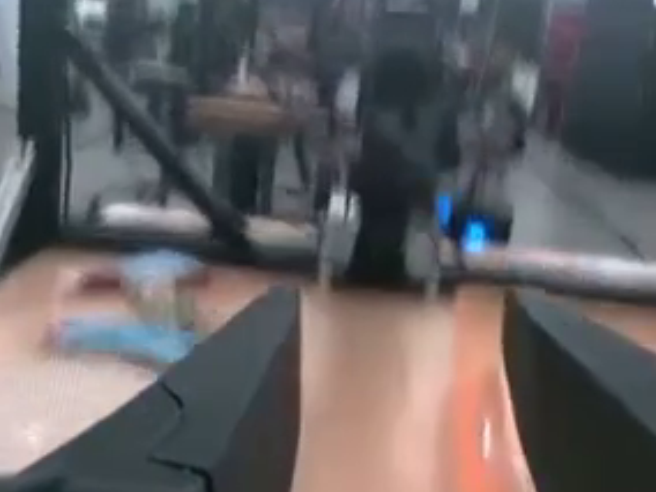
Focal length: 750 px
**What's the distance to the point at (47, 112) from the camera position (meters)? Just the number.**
0.739

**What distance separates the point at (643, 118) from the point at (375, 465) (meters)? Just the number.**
3.967

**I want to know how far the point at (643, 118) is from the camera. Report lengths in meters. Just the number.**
3.966

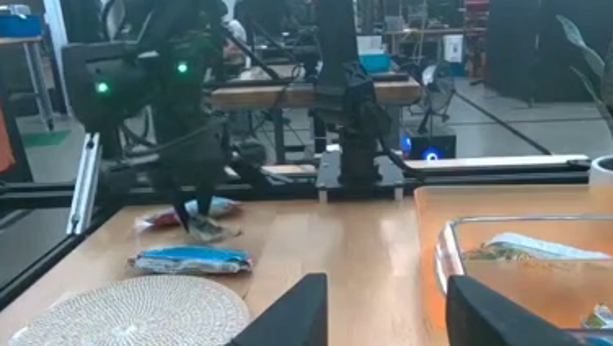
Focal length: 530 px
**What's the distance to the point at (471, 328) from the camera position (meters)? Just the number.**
0.086

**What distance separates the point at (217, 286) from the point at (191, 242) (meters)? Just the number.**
0.139

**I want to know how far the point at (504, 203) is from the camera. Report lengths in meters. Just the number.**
0.609

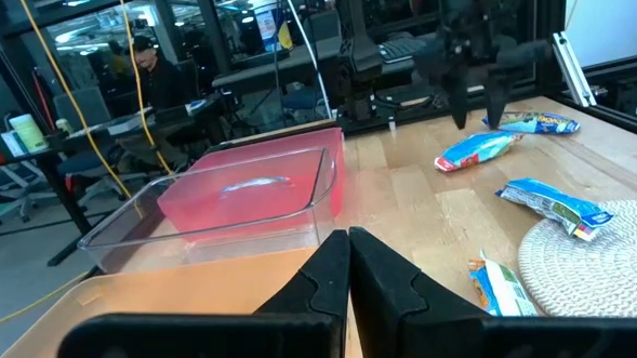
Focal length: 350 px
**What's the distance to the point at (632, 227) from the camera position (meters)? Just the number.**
0.317

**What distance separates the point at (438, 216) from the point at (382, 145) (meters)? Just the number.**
0.279

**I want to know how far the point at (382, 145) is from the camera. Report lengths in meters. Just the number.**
0.674

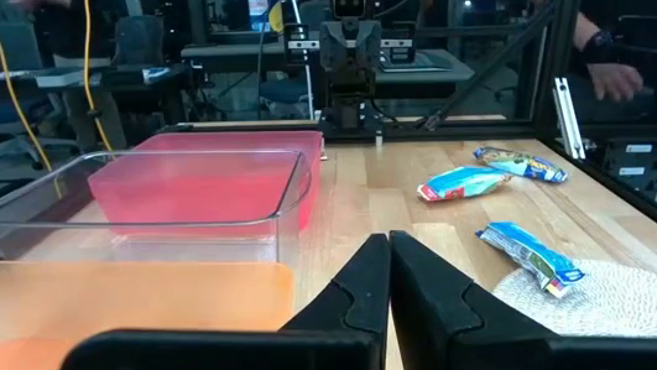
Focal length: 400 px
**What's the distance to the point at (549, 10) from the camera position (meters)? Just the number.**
0.697

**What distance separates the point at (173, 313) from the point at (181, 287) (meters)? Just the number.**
0.021

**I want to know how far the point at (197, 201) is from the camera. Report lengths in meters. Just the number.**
0.465

